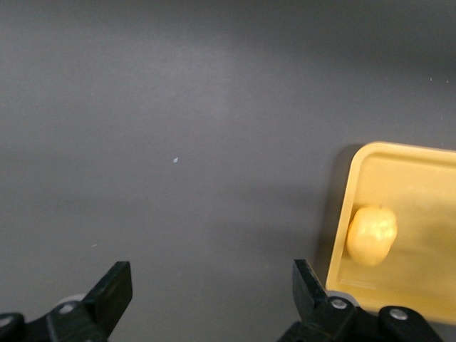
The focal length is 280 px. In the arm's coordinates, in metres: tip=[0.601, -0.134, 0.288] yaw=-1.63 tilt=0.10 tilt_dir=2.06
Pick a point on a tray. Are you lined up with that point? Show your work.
Tray: at (427, 179)
Where the gripper would land: (238, 188)
Error right in the image: about 0.290 m
Error up in the image: about 0.013 m
Image right, in the arm's axes = (cos(yaw), sin(yaw)) = (cos(-1.63), sin(-1.63)) = (-0.059, -0.998)
Image up, in the arm's axes = (-sin(yaw), cos(yaw)) = (0.998, -0.059)
Move = error right * image right + error up * image up = 0.290 * (-0.059, -0.998) + 0.013 * (0.998, -0.059) = (-0.004, -0.290) m
Goal = tip + move = (0.601, -0.134) + (-0.004, -0.290) = (0.597, -0.424) m
Length of the move = sqrt((-0.004)^2 + (-0.290)^2) = 0.290 m
Lined up (within 0.02 m)? 0.290 >= 0.02, so no
